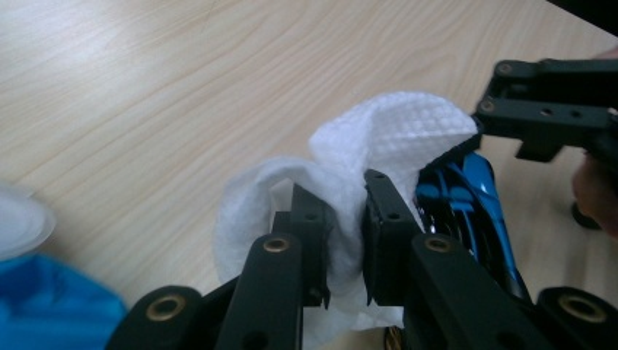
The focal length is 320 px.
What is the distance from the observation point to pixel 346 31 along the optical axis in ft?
0.854

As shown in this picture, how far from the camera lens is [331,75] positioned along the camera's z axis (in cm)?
23.1

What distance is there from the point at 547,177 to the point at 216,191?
0.224 meters

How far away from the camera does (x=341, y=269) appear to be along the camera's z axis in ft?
0.251

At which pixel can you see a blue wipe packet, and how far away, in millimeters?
[50, 306], 101 millimeters

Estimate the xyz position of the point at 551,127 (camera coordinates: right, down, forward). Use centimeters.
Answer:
(10.5, -2.1, 13.5)

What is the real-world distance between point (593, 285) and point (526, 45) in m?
0.226

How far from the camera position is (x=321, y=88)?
0.729ft

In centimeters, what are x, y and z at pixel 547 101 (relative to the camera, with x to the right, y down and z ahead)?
(11.5, -3.6, 15.2)

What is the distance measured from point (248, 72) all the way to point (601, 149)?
0.633ft

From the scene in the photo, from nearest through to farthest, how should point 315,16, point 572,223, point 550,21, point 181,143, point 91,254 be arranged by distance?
1. point 91,254
2. point 181,143
3. point 572,223
4. point 315,16
5. point 550,21

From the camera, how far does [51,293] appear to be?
0.334ft

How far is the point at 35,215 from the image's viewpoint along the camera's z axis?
132 mm

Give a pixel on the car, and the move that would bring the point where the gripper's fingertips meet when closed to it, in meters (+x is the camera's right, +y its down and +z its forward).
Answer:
(467, 197), offset (0.070, 0.004, 0.045)

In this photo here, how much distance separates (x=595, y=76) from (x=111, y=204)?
0.231 metres

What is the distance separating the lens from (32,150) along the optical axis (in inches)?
6.36

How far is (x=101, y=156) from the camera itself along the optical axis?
167 millimetres

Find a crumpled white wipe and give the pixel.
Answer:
(379, 131)

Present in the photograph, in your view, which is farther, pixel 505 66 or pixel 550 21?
pixel 550 21

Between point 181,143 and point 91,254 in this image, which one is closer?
point 91,254
